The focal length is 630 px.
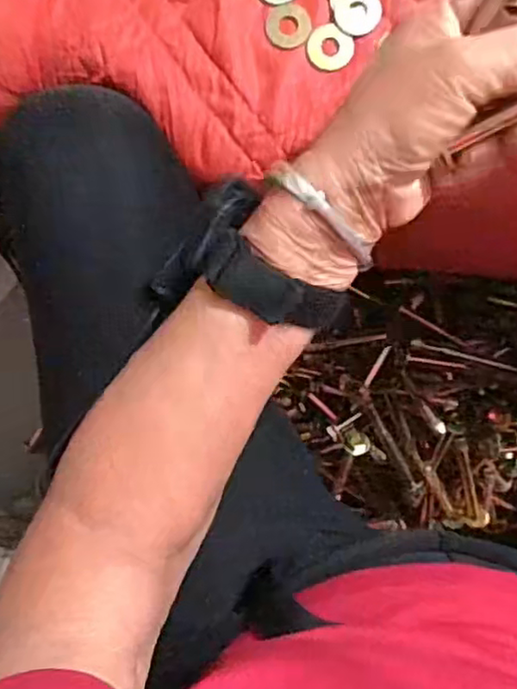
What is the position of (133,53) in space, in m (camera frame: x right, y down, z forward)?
(-0.069, -0.160, 0.345)

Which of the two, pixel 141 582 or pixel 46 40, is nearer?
pixel 141 582

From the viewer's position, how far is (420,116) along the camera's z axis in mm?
243

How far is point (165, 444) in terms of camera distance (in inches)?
11.19

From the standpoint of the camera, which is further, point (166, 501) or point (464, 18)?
point (166, 501)

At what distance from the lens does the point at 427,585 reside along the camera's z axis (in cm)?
32.6

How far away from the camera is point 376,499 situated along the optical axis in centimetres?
66.2

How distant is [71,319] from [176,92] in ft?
0.465

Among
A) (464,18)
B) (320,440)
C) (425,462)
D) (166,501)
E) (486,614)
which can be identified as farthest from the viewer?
(320,440)

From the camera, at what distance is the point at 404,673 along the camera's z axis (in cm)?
27.1

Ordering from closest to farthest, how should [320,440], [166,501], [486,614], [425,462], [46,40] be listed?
[166,501] < [486,614] < [46,40] < [425,462] < [320,440]

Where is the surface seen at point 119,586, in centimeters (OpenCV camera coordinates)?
(-5.9, 10.3, 26.6)

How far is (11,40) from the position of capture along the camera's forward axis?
35.2cm

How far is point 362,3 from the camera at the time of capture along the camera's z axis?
347 millimetres

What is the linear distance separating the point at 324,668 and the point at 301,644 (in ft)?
0.062

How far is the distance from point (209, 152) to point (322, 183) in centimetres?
11.5

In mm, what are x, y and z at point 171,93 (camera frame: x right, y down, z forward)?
(-48, -138, 346)

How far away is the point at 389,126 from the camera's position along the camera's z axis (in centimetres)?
24.6

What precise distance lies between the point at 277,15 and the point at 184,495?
261 millimetres

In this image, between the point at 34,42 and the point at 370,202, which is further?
the point at 34,42

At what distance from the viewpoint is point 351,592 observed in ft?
1.086

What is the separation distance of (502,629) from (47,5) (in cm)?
40.9
